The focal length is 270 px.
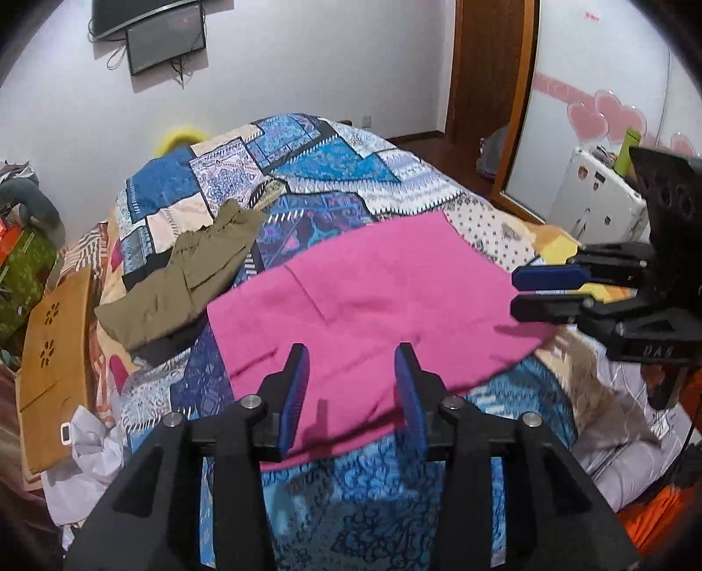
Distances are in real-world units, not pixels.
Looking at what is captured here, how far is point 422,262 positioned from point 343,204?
216 mm

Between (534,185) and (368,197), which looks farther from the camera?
(534,185)

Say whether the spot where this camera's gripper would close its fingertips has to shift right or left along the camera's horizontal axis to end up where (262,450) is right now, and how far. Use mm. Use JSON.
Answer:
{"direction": "left", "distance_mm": 26}

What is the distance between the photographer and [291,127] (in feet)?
2.216

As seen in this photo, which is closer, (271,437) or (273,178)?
(271,437)

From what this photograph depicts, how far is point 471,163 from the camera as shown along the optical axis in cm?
186.4

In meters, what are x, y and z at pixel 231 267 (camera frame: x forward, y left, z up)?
(0.376, 0.181, 0.023)

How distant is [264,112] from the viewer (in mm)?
1296

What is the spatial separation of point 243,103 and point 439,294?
5.072 ft

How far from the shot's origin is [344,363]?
19.5 centimetres

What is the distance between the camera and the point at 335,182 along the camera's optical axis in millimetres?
485

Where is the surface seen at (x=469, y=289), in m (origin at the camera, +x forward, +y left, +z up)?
(0.256, -0.119, -0.007)

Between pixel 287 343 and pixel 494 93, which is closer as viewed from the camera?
pixel 287 343

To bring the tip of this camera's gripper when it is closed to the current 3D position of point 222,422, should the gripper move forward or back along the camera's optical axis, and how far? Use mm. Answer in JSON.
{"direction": "back", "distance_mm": 64}

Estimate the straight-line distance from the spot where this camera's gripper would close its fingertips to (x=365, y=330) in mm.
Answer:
90

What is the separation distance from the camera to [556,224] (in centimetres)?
87.7

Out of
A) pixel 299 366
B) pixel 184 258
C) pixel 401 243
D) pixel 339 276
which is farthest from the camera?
pixel 184 258

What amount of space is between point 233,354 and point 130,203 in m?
0.633

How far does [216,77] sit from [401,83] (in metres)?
1.374

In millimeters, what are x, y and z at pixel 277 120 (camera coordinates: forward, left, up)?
(691, 226, 494)

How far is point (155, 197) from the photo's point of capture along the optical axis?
534mm

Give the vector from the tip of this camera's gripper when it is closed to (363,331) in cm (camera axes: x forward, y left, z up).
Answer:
(8.9, -0.9, -0.5)

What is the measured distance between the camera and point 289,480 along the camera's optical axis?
14.6 centimetres

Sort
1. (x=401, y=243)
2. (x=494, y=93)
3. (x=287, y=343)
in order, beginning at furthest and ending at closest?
(x=494, y=93)
(x=401, y=243)
(x=287, y=343)

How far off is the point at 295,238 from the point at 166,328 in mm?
240

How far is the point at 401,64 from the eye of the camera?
1.526m

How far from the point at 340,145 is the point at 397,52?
1586 mm
